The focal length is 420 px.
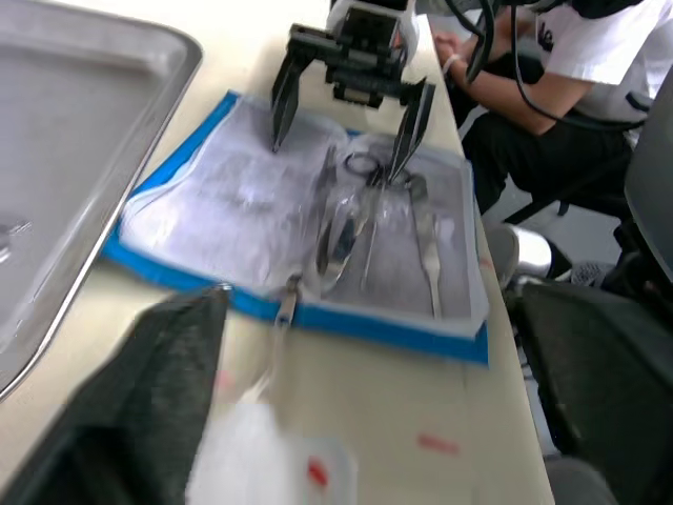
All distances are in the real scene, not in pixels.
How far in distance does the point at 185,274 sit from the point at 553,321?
0.153 meters

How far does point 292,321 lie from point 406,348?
5.3 cm

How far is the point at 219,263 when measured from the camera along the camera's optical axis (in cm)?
19.7

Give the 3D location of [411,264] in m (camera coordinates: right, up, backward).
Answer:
(0.039, -0.006, -0.220)

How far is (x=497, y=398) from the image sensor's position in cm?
18.3

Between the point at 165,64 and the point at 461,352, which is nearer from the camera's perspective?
the point at 461,352

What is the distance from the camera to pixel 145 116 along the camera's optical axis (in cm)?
27.5

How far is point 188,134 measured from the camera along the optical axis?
267 millimetres

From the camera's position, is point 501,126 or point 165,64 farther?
point 501,126

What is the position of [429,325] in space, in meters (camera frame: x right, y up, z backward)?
(0.042, -0.033, -0.191)

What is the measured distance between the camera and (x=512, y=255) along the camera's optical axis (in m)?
0.417

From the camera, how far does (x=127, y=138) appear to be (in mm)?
255

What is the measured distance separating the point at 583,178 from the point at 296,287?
92.5 cm

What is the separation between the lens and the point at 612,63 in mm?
835

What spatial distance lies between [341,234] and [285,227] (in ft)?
0.099

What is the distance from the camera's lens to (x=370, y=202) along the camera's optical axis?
25.0cm

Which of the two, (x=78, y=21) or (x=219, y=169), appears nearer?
(x=219, y=169)

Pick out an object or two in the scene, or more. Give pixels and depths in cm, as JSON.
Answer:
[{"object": "white shirt", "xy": [599, 54], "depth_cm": 82.9}]
